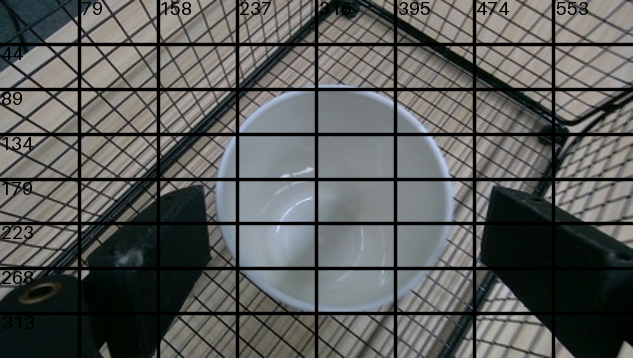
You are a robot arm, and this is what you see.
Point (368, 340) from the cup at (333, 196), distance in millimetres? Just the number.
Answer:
86
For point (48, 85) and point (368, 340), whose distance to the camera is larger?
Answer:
point (48, 85)
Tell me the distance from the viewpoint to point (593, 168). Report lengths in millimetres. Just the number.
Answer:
230
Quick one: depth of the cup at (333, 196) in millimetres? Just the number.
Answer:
202
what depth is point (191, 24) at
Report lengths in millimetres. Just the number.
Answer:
255
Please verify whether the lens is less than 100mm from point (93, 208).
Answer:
Nope.
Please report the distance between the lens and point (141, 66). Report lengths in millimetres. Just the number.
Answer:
239
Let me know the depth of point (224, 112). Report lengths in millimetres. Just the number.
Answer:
229
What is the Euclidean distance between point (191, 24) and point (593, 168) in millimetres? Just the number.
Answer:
319
